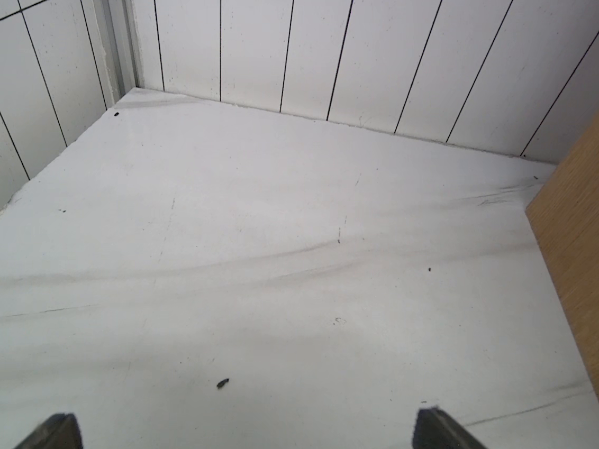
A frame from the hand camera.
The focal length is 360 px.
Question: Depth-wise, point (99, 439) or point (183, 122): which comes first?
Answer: That would be point (99, 439).

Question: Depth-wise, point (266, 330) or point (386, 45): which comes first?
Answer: That would be point (266, 330).

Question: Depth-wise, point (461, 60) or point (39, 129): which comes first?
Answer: That would be point (39, 129).

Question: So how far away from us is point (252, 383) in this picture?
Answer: I'd estimate 19 centimeters.

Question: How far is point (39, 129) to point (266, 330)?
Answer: Around 29 centimeters, point to point.

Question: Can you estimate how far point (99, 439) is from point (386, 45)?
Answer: It's about 39 centimeters.

